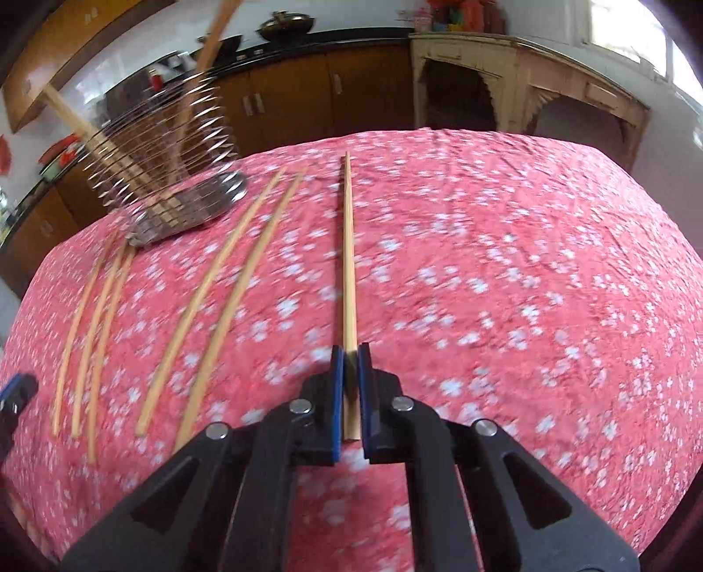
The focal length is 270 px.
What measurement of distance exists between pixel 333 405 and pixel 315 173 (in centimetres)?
22.7

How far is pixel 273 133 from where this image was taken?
1130 mm

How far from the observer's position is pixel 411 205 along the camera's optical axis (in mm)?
201

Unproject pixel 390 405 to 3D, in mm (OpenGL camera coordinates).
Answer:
(11, -34, -72)

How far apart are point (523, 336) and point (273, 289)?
148 millimetres

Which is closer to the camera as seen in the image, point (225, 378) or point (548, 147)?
point (225, 378)

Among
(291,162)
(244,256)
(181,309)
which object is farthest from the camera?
(291,162)

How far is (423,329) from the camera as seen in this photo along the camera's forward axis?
5.30 inches

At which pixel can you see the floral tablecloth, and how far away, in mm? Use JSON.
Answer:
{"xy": [527, 264], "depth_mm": 154}

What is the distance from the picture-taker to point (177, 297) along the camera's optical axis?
16.6cm

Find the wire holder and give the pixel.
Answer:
[167,176]

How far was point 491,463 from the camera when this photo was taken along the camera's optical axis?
47 mm

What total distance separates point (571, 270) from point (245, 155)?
4.641ft

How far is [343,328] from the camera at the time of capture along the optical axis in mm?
139

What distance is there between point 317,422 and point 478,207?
0.649 feet

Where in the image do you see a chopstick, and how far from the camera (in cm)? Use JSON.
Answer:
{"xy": [348, 264], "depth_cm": 16.4}

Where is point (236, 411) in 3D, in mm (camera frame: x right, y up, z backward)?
(-56, -61, -115)

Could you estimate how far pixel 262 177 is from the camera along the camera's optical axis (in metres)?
0.26

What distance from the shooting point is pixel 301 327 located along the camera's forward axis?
0.468 feet

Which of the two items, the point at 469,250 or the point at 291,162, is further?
the point at 291,162
